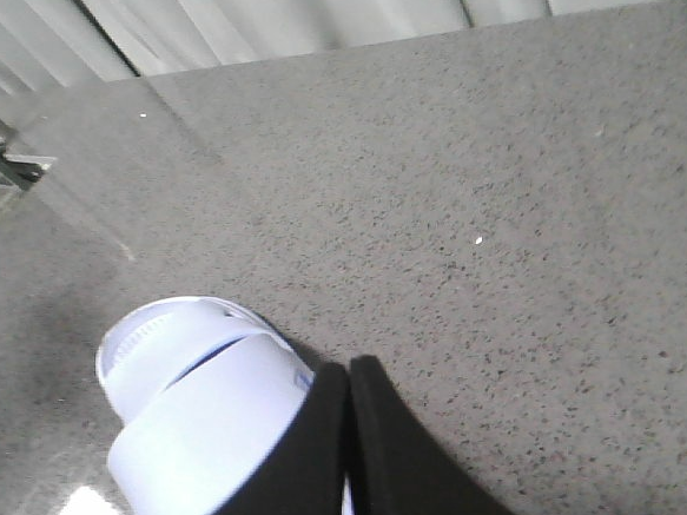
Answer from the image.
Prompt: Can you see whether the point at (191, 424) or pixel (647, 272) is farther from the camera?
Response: pixel (647, 272)

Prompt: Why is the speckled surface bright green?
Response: It isn't green; it's grey.

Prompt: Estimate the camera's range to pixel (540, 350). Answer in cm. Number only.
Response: 29.1

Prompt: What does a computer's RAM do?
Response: It temporarily holds the data and programs the computer is using.

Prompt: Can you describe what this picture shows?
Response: A close view of a speckled surface with a smooth, rounded pale object at the lower left, a dark pointed shape at the bottom, and a pale background along the top.

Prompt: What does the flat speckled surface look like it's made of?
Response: It looks like stone or a stone-like material.

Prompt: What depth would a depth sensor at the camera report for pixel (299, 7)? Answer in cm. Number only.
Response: 61.3

